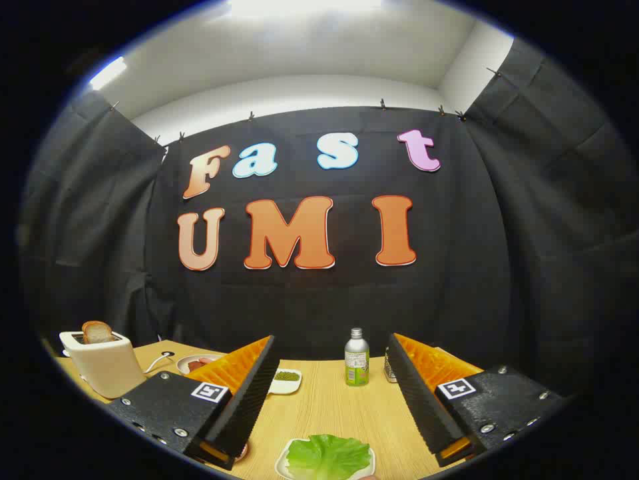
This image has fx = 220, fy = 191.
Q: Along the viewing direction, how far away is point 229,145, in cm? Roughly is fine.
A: 106 centimeters
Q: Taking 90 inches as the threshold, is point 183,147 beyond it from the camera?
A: nope
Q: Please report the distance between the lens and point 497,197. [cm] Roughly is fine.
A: 77 centimeters
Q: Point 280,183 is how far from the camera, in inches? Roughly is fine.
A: 37 inches
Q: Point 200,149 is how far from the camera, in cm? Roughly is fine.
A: 109 centimeters
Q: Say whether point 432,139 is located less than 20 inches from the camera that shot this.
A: nope
